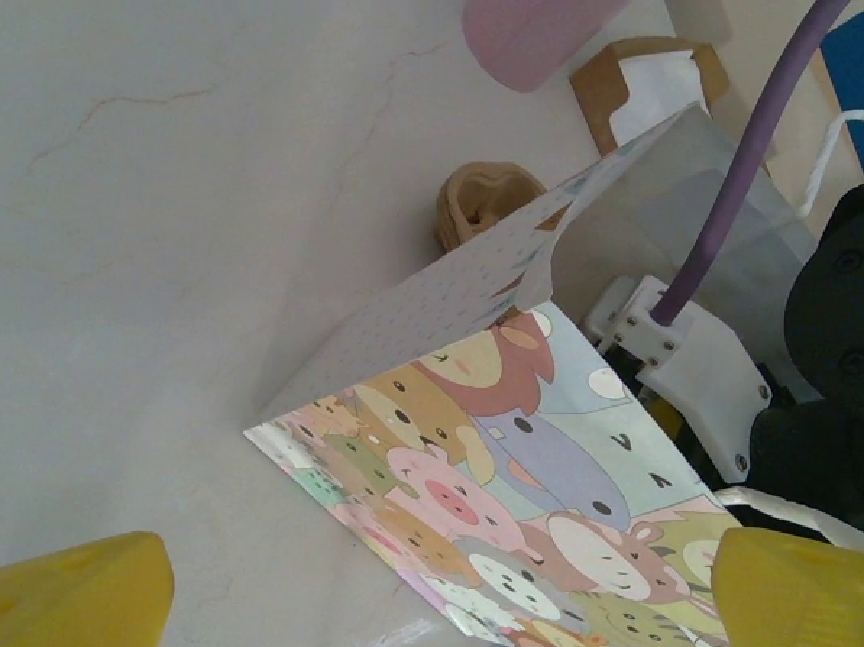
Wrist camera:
Question: If the image were mistakenly rotated a full 360 degrees, which side of centre would the white bracket land on, right or left? Return JSON.
Answer: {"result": "right"}

Question: Suppose the picture is rotated 360 degrees. Which side of the gripper would the white bracket then be on, left or right? Return JSON.
Answer: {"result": "right"}

